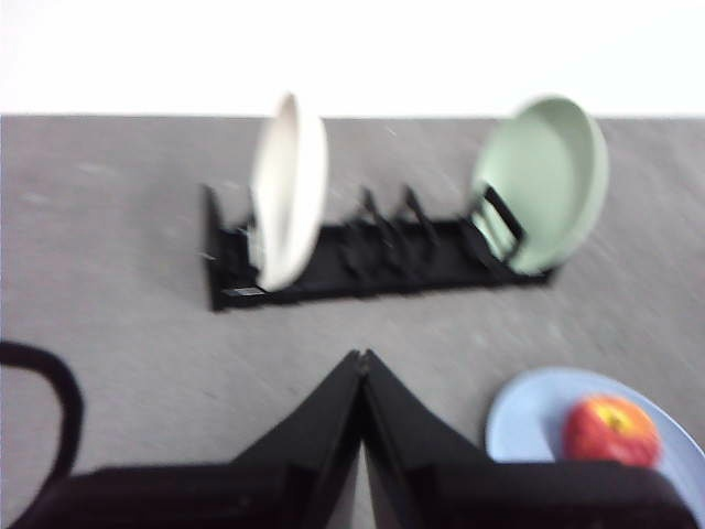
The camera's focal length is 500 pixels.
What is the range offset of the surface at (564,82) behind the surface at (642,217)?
About 17.2 cm.
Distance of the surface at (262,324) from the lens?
About 51.5 cm.
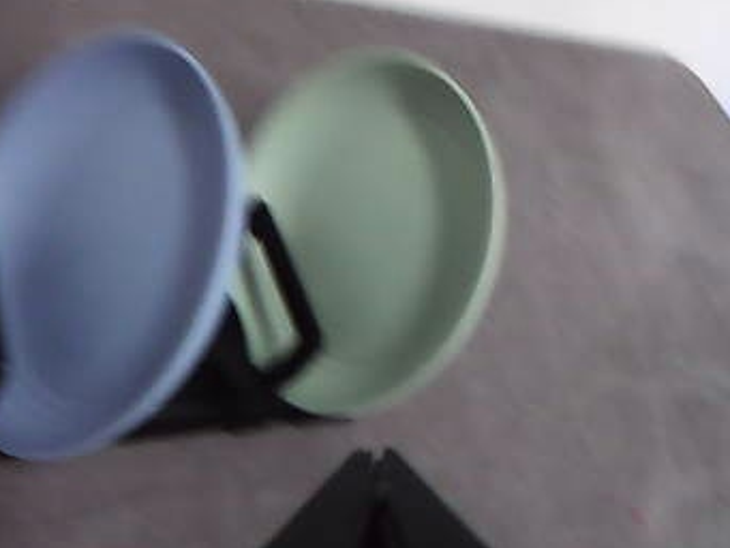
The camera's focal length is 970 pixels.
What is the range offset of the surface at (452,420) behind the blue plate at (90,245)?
About 14.4 cm.
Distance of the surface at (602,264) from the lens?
About 79.7 cm.
